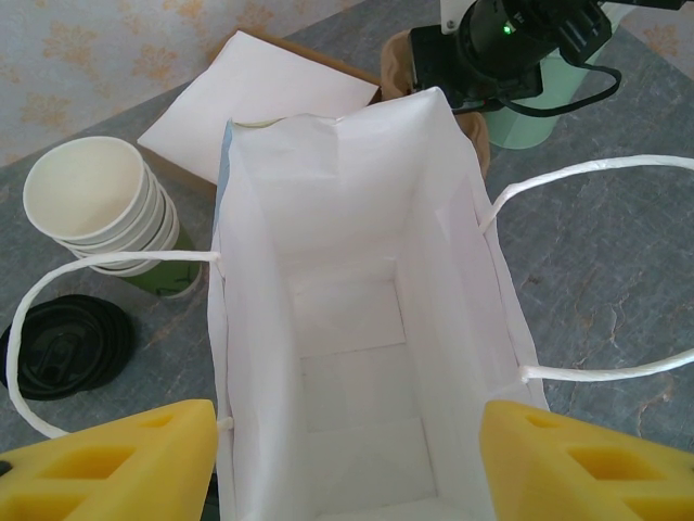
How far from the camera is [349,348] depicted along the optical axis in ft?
1.40

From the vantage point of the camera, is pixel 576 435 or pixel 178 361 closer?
pixel 576 435

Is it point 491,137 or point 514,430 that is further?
point 491,137

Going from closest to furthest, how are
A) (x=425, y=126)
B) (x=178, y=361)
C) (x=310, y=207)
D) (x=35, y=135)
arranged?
(x=425, y=126) < (x=310, y=207) < (x=178, y=361) < (x=35, y=135)

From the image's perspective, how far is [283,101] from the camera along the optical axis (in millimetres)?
496

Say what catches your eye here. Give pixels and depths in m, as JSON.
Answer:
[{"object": "paper bag", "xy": [326, 185], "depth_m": 0.258}, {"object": "mint-green tub", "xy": [523, 131], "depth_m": 0.490}]

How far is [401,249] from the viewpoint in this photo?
36.7cm

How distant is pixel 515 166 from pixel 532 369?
411 millimetres

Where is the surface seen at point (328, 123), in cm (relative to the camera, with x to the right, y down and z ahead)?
(-0.7, -6.9, 21.2)

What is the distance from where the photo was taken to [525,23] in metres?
0.24

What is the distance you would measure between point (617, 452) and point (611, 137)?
56.3 centimetres

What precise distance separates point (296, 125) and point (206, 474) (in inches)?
6.60

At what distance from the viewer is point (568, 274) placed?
452mm

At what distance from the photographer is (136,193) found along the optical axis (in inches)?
11.99

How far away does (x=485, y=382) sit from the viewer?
205 mm

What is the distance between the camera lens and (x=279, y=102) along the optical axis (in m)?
0.49

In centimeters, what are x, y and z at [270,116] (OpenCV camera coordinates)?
(-8.2, -16.6, 48.7)

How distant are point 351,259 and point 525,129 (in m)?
0.27
